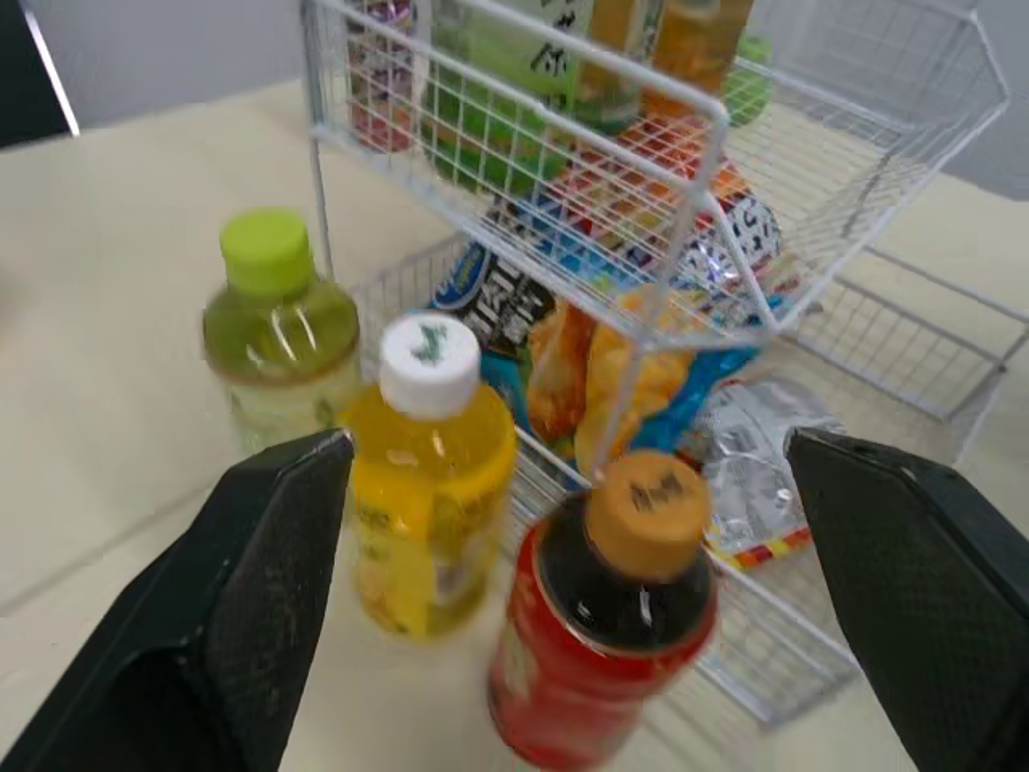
Could you estimate how far the yellow bottle near (434, 433) is from the camera (mm)?

Approx. 197 mm

i need the depth for the white bottle cap near (426, 353)
(Unit: mm)

Approx. 186 mm

Does the lime cap near (266, 248) fit in 60 mm of space side to side?

Yes

the white bottle cap near (426, 353) how wide
(Unit: mm)

Approx. 28 mm

I'd like to know the distance between the white bottle cap near (426, 353) and the yellow bottle near (434, 433). (Unit: mm)

Approx. 27 mm

